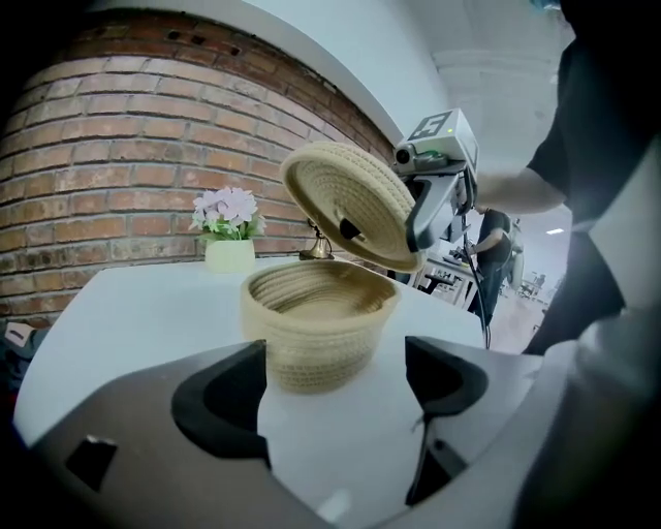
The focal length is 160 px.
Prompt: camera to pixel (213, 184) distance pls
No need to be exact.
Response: 33 cm

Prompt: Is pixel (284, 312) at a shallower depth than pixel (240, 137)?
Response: Yes

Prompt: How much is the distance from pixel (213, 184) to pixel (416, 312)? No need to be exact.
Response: 60 cm

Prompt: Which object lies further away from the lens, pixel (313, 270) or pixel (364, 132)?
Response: Pixel (364, 132)

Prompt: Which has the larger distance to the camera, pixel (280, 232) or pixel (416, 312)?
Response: Pixel (280, 232)

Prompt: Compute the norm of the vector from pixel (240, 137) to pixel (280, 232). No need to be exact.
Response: 32 cm

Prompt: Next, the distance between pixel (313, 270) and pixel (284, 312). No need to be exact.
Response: 8 cm

